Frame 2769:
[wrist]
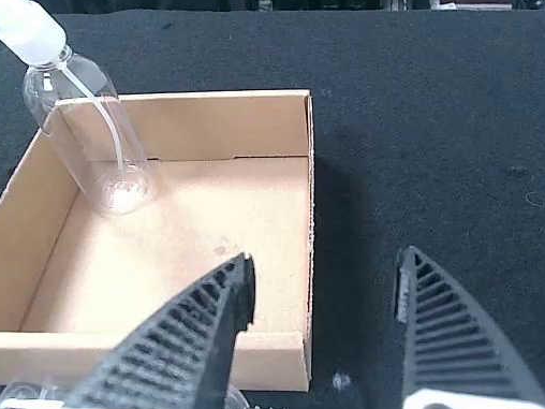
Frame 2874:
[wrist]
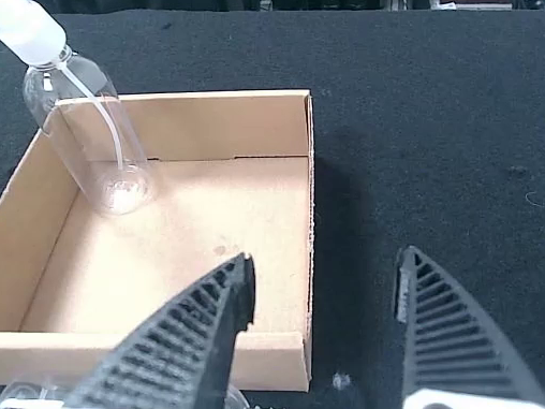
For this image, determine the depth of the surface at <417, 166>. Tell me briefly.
The surface at <417, 166> sits about 27.9 cm away.

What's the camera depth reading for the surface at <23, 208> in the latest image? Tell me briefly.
Roughly 24.7 cm from the viewpoint.

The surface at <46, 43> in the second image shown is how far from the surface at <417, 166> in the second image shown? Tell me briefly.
I'd say 19.8 cm.

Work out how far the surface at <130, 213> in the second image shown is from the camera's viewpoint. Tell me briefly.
Somewhere near 28.0 cm.

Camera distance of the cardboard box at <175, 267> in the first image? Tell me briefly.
The cardboard box at <175, 267> in the first image sits about 25.6 cm away.

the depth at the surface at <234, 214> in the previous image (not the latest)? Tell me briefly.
27.1 cm.

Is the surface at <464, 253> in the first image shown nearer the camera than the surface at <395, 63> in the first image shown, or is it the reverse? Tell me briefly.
The surface at <464, 253> in the first image shown, by the look of it.

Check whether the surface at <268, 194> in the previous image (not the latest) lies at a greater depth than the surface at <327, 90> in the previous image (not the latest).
No.

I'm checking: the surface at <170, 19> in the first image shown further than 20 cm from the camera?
Yes.

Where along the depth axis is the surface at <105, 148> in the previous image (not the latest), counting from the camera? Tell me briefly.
Looks like 24.8 cm.

